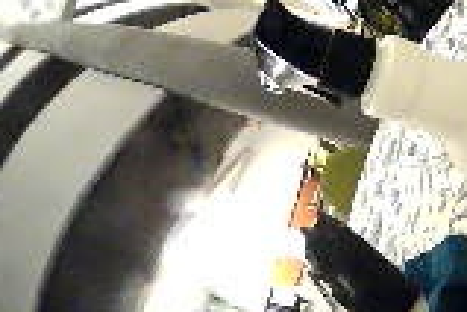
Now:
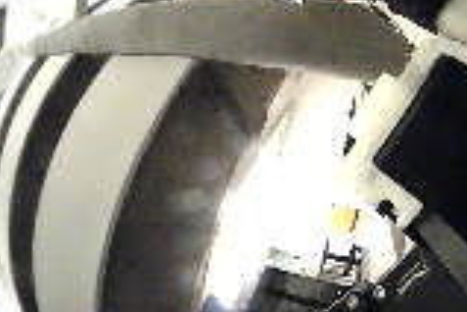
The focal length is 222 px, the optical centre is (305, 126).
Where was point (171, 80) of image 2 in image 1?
[141, 107]
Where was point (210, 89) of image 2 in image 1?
[174, 121]
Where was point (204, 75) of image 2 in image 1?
[172, 107]
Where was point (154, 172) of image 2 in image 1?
[108, 193]
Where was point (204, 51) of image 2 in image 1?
[177, 88]
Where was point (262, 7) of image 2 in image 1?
[239, 58]
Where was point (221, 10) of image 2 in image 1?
[201, 52]
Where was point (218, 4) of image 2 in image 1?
[200, 46]
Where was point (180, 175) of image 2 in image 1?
[132, 202]
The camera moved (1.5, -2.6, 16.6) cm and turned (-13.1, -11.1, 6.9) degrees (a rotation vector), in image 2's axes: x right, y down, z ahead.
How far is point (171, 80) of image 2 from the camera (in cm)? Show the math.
In image 1: (141, 107)
Lens distortion: too large to triangulate
Estimated depth ~ 183.0 cm
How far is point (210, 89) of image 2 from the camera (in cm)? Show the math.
In image 1: (174, 121)
Lens distortion: too large to triangulate
Estimated depth ~ 222.1 cm
